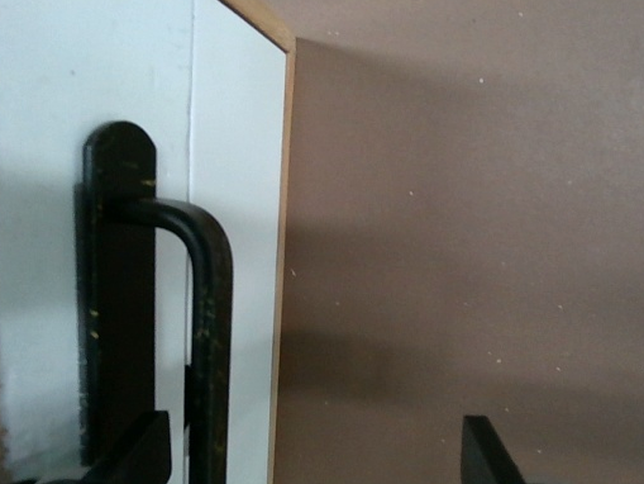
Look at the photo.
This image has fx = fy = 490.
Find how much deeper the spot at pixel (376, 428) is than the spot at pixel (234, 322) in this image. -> 2.1 inches
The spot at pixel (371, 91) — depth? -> 10.9 inches
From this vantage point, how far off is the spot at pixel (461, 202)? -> 10.6 inches
